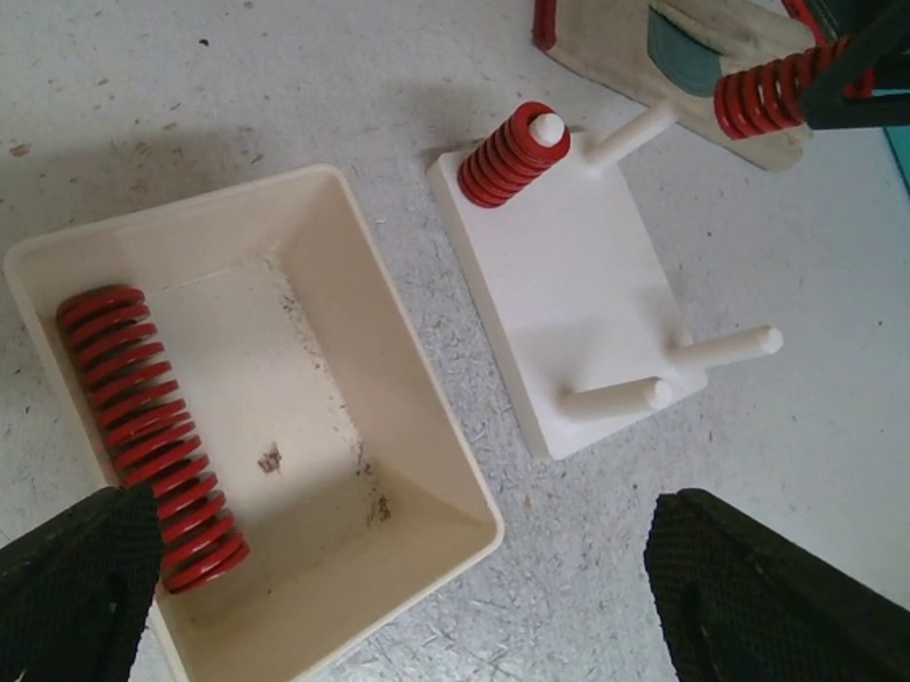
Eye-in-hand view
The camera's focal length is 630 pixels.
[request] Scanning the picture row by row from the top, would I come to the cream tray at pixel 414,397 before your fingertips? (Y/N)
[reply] Y
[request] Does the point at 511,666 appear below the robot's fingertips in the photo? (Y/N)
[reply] Y
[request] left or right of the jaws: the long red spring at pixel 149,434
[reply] left
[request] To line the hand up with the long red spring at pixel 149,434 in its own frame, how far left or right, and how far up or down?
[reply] 9.0 centimeters to the left / 5.9 centimeters down
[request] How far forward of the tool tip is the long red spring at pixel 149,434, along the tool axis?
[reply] approx. 10.0 centimeters
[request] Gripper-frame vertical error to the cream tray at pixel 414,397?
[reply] 5.5 centimeters down
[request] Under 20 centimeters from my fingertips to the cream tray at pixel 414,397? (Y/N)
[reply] Y
